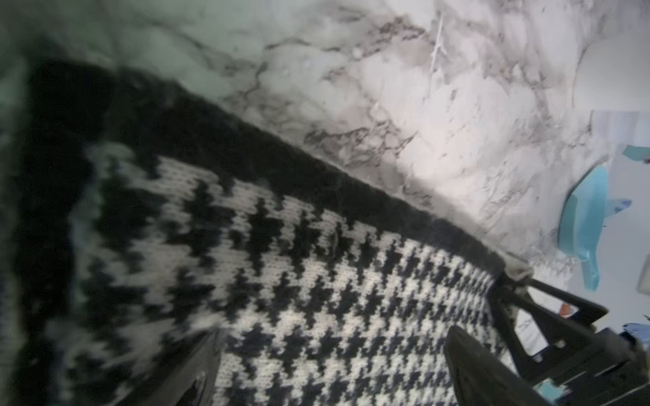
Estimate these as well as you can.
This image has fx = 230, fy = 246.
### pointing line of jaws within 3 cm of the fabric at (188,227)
No.

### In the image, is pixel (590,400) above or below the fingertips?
Below.

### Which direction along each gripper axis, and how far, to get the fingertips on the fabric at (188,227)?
Left: 5.2 cm, up: 4.3 cm, forward: 1.0 cm.

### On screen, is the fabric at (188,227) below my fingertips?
No.

